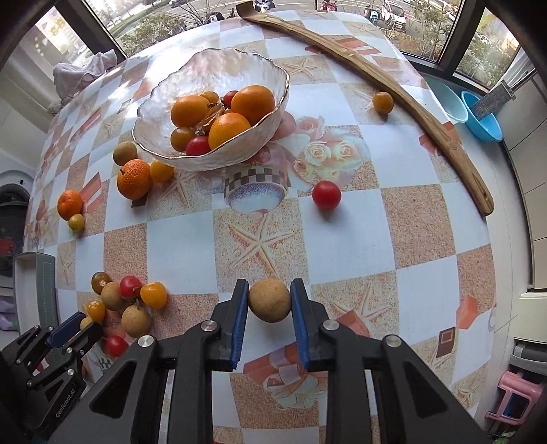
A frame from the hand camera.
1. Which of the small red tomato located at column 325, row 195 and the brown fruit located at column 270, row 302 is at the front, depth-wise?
brown fruit
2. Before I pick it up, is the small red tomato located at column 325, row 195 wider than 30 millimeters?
No.
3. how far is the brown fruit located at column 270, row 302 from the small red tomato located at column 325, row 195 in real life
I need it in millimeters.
78
